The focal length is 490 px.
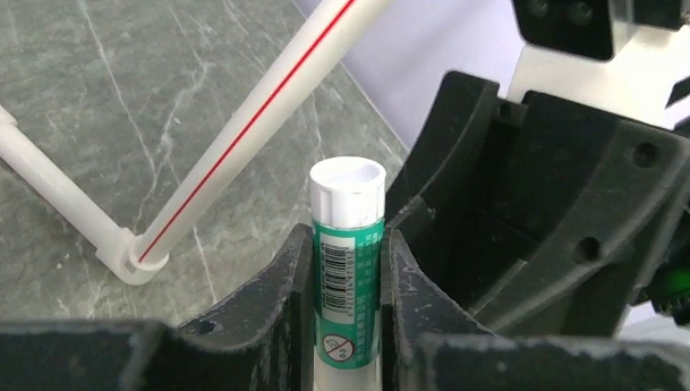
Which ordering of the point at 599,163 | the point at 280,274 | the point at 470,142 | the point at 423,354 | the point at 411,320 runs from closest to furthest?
the point at 423,354, the point at 411,320, the point at 280,274, the point at 599,163, the point at 470,142

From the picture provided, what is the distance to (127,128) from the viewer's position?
1.712ft

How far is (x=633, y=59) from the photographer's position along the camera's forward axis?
151 millimetres

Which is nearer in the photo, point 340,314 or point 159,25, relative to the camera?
point 340,314

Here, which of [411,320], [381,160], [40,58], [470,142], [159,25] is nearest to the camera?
[411,320]

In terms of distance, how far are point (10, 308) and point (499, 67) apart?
66.5cm

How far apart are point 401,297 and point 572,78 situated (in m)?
0.118

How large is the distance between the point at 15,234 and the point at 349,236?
399 millimetres

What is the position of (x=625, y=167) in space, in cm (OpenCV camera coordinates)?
(8.3, -0.8, 13.8)

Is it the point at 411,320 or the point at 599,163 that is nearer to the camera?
the point at 411,320

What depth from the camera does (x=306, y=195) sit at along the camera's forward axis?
0.630m

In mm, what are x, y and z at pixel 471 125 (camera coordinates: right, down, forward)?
(47, -26, 175)

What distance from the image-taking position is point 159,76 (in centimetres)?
58.1

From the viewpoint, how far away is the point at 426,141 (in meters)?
0.184

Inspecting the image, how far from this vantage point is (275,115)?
268mm

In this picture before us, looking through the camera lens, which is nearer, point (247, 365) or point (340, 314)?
point (247, 365)

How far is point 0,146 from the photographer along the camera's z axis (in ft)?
1.371

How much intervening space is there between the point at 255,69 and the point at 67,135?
277 mm

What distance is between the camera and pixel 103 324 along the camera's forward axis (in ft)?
0.118

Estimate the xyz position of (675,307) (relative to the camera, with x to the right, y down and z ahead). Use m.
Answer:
(0.173, 0.059, 0.245)

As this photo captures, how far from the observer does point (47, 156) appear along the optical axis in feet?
1.421

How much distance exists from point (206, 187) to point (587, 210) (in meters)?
0.247

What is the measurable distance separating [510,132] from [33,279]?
39.6cm
